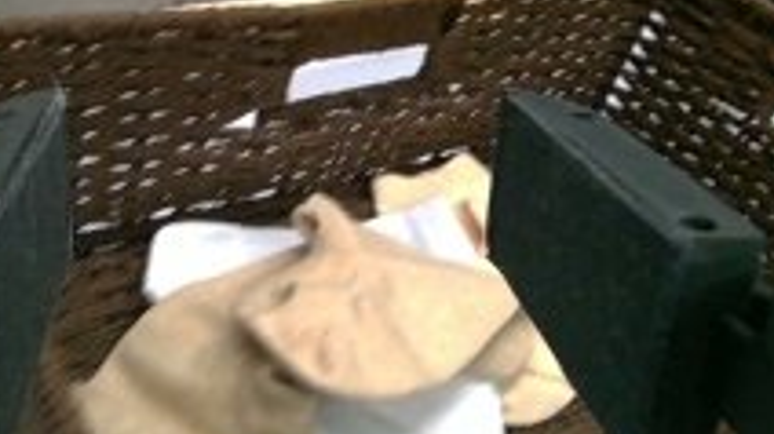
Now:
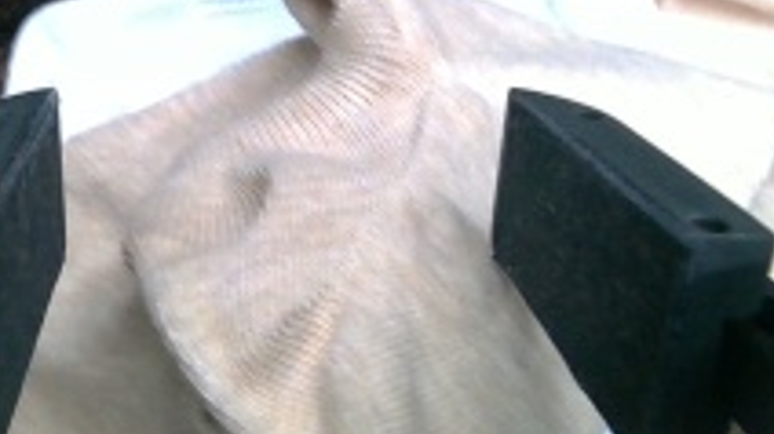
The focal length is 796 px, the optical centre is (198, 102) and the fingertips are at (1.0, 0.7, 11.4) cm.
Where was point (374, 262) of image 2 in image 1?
[339, 316]
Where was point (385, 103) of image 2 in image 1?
[339, 268]
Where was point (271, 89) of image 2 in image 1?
[285, 266]
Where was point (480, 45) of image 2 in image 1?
[383, 251]
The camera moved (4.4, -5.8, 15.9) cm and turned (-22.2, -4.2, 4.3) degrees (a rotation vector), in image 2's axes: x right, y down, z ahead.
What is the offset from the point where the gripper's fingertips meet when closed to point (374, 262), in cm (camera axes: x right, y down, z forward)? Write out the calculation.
Same point in image 1: (339, 316)
Lens distortion: small
Without the rotation = (339, 316) rotated by (22.2, 4.2, -4.3) degrees = (400, -10)
Parallax in y = -10 - 262 = -272 px
Pixels from centre = -10 - 102 = -112 px
Depth = (focal length * move down - pixels from centre * move ahead) / parallax = (796 * (-5.8) - (-112) * 15.9) / (-272) = (-4616.8 - (-1780.8)) / (-272) = -2836 / (-272) = 10.4 cm
Right of the camera = (x - centre x) * depth / focal length = (374 - 198) * 10.4 / 796 = 2.3 cm
Down from the camera = (y - centre y) * depth / focal length = (262 - 102) * 10.4 / 796 = 2.1 cm
From the fingertips = (right, down, depth) - fingertips = (2.3, 2.1, 10.4) - (1.0, 0.7, 11.4) = (1.3, 1.4, -1.0) cm
Between the fingers? maybe
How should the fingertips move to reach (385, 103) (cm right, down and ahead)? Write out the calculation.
Same point in image 1: (339, 268)
Lens distortion: small
Without the rotation = (339, 268) rotated by (22.2, 4.2, -4.3) degrees = (401, -58)
Parallax in y = -58 - 103 = -161 px
Pixels from centre = -58 - 102 = -160 px
Depth = (focal length * move down - pixels from centre * move ahead) / parallax = (796 * (-5.8) - (-160) * 15.9) / (-161) = (-4616.8 - (-2544)) / (-161) = -2072.8 / (-161) = 12.9 cm
Right of the camera = (x - centre x) * depth / focal length = (385 - 198) * 12.9 / 796 = 3.0 cm
Down from the camera = (y - centre y) * depth / focal length = (103 - 102) * 12.9 / 796 = 0.0 cm
From the fingertips = (right, down, depth) - fingertips = (3.0, 0.0, 12.9) - (1.0, 0.7, 11.4) = (2.0, -0.7, 1.5) cm
Between the fingers? no
